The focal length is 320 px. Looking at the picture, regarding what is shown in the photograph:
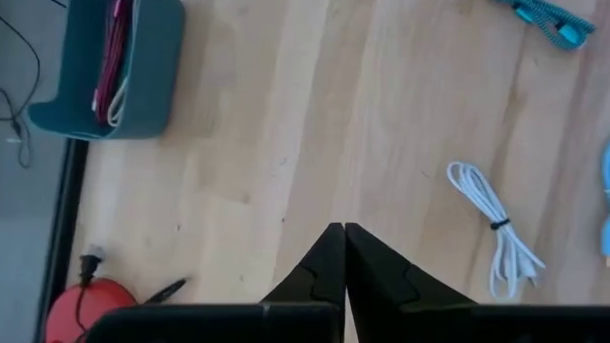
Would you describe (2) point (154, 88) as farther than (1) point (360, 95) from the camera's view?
Yes

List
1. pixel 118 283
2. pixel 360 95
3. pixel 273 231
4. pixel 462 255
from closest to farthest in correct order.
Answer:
pixel 462 255
pixel 360 95
pixel 273 231
pixel 118 283

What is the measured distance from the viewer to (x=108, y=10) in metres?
0.413

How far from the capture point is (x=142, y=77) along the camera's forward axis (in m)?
0.342

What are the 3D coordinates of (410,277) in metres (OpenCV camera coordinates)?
(0.022, 0.022, 0.067)

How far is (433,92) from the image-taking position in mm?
308

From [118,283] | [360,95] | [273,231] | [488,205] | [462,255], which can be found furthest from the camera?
[118,283]

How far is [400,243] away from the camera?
0.315 metres

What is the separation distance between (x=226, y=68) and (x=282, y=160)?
0.425 ft

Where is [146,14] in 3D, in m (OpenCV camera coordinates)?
(-0.160, -0.158, 0.329)

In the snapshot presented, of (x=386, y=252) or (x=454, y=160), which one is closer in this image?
(x=386, y=252)

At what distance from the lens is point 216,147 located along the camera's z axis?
0.384 metres

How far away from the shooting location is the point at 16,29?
1.742 meters

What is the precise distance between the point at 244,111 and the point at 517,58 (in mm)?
276

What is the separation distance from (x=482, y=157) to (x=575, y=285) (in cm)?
13.2

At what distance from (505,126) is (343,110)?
0.151 metres

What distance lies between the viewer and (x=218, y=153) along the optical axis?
1.255 ft

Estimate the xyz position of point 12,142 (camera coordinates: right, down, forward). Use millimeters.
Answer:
(-1571, -155, 1751)

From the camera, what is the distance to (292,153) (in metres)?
0.353

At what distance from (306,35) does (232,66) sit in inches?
3.68

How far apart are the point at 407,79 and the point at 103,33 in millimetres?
383

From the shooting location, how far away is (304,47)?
351 millimetres

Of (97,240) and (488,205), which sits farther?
(97,240)
